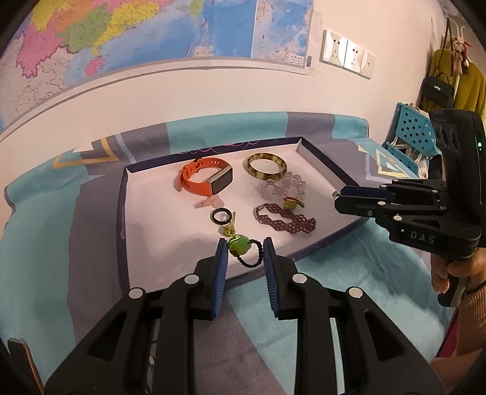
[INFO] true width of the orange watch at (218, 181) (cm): 6.9
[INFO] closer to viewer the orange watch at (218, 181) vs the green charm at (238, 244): green charm
